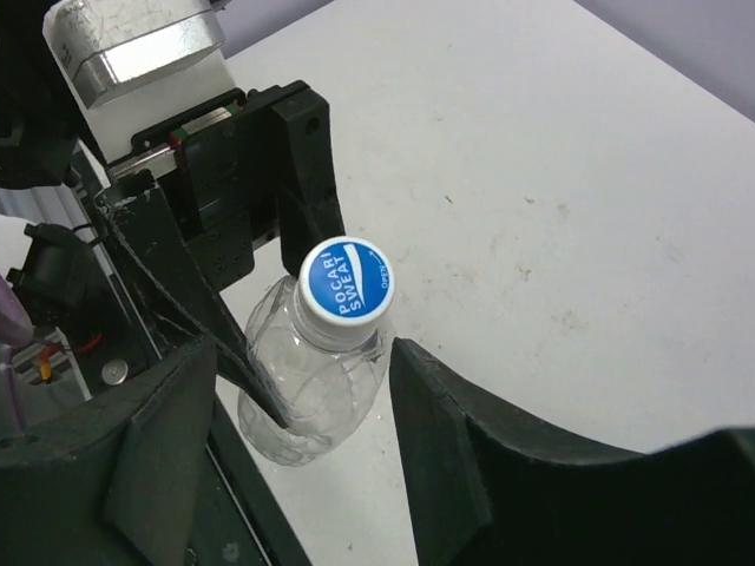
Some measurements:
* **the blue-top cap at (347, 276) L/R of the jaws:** right
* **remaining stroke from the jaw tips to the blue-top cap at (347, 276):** 18 millimetres
